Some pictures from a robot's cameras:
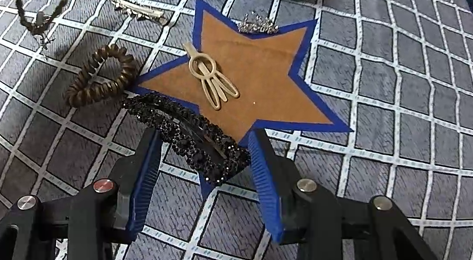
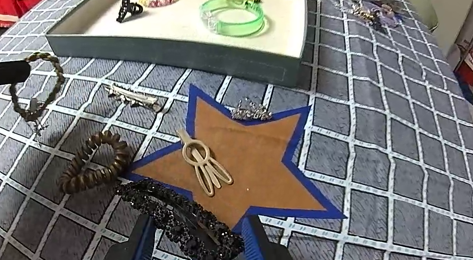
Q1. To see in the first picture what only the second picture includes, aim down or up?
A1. Up

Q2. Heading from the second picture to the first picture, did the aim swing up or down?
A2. Down

